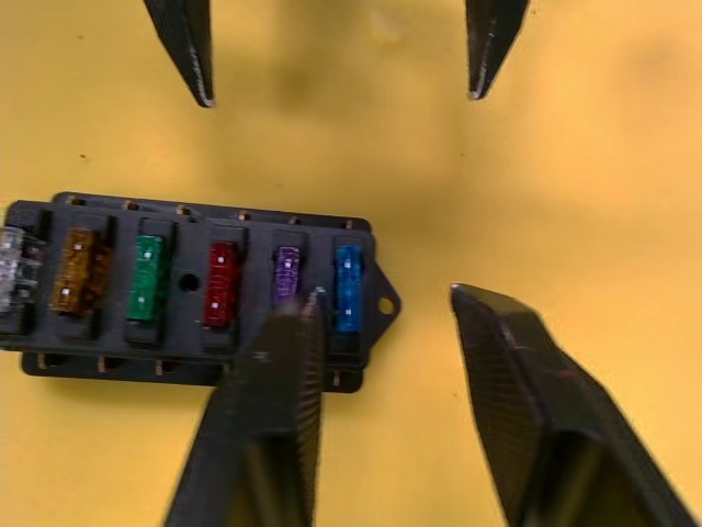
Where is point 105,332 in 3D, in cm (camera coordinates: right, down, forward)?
(-6.2, 1.8, 10.7)

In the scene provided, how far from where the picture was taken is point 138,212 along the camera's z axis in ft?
0.372

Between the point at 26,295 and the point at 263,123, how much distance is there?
0.084 m

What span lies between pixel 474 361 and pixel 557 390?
2.6 centimetres

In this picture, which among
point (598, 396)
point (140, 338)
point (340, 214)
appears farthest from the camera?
point (340, 214)

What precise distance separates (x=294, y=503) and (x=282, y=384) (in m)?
0.018

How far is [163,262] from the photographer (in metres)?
0.109

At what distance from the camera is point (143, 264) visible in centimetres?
10.7

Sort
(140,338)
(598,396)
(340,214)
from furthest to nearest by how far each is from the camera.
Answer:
(340,214) → (140,338) → (598,396)

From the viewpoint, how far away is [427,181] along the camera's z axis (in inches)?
5.68

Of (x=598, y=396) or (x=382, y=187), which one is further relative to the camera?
(x=382, y=187)

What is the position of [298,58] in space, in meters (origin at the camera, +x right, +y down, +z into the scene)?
(-0.017, -0.070, 0.148)

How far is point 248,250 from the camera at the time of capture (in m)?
0.114

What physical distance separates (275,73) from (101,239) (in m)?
0.079

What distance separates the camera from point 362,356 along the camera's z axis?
112 millimetres

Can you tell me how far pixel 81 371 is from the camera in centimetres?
11.4

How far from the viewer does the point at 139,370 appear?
0.116 meters

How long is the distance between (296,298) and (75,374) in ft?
0.210

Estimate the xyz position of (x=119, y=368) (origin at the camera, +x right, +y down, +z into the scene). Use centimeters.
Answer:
(-6.3, 3.0, 11.6)

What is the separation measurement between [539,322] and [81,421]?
4.88 inches

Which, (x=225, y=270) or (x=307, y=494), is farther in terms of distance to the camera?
(x=225, y=270)

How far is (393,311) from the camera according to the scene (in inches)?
4.96

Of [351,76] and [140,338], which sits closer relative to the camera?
[140,338]
